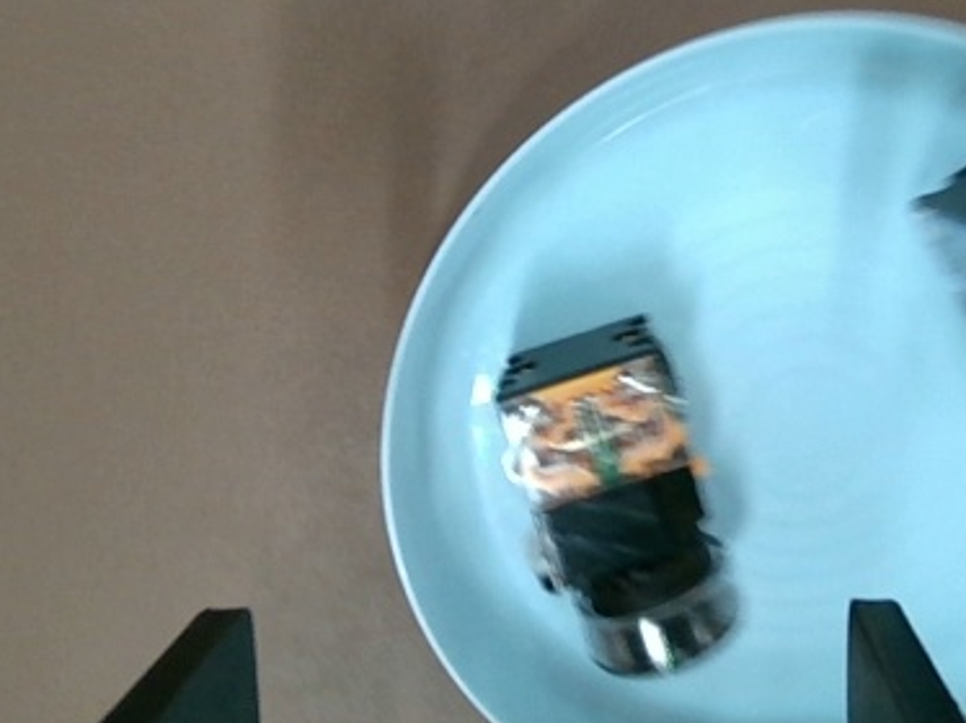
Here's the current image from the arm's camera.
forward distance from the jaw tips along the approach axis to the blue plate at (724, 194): 0.056 metres
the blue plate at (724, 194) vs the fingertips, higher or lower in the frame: Higher
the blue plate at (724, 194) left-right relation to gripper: Right
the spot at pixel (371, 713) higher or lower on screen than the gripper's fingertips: Lower
